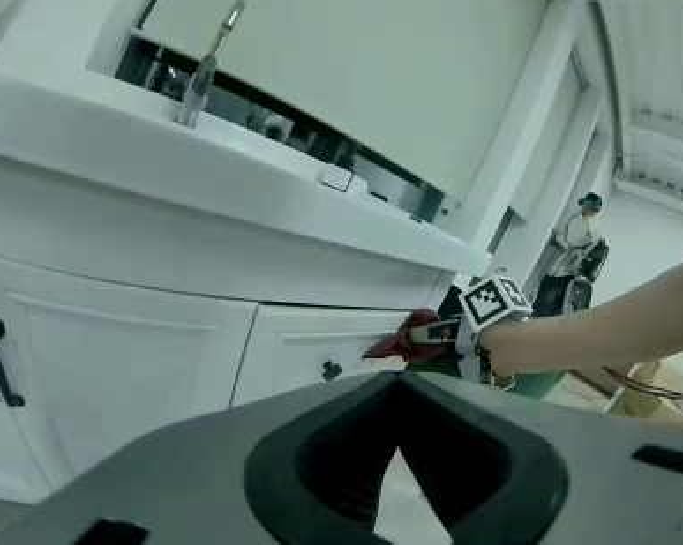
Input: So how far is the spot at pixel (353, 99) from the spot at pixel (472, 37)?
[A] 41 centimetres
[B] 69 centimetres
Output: B
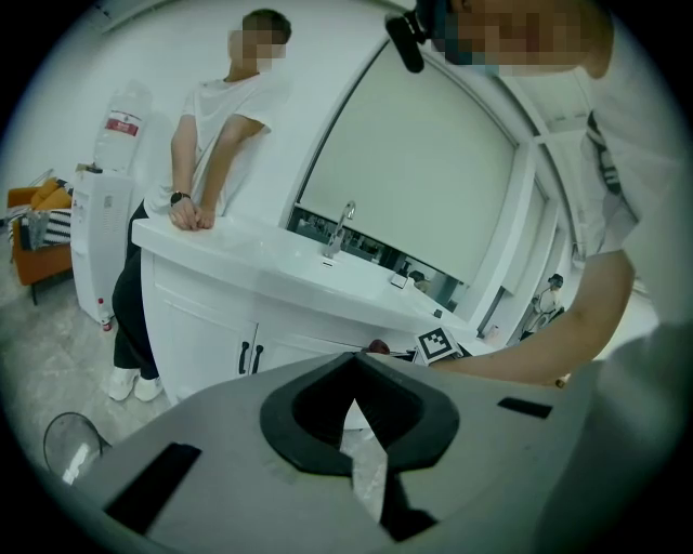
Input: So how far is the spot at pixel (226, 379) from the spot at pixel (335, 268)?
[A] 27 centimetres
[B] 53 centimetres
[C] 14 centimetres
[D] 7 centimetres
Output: B
